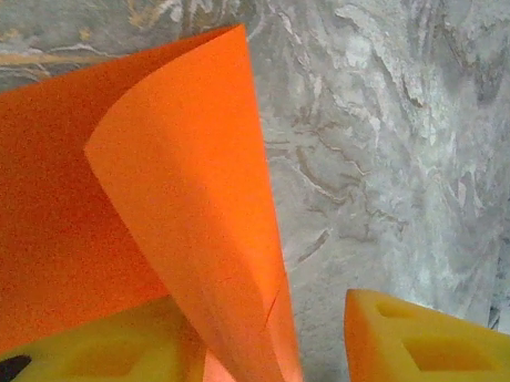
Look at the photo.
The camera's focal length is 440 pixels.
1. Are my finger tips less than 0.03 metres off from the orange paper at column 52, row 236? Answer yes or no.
no
